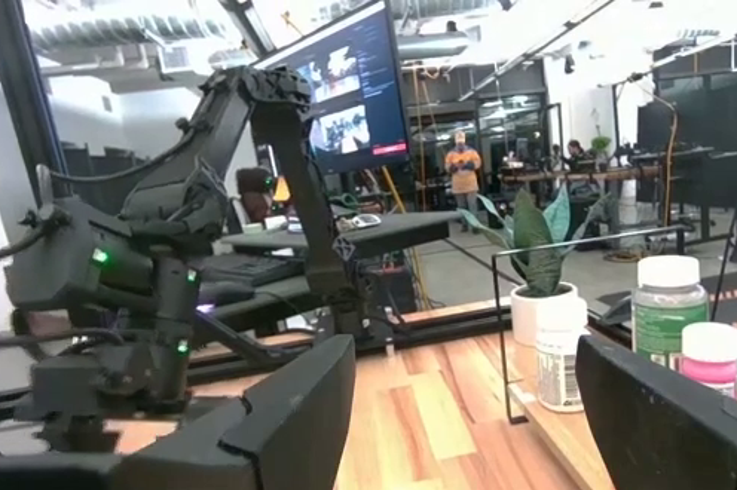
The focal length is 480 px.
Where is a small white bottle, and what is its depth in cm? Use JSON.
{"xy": [563, 319], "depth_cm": 40.4}
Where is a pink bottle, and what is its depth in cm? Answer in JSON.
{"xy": [708, 339], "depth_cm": 35.0}
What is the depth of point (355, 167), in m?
1.24
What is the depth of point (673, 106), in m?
3.79
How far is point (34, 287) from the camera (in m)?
0.31
